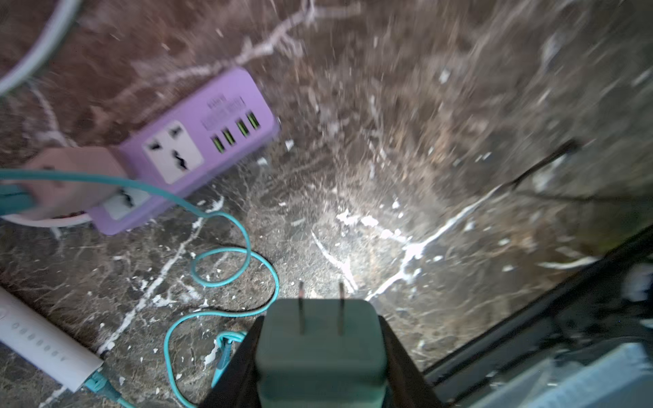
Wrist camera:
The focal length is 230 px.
distance from camera to the spot at pixel x=373, y=143 (inches)	8.1
the spot at pixel x=69, y=268 camera depth (inches)	8.2
depth to the spot at pixel x=244, y=81 (inches)	6.5
lens-to-spot at pixel x=347, y=96 distance (inches)	7.9
the spot at pixel x=444, y=336 camera range (inches)	9.1
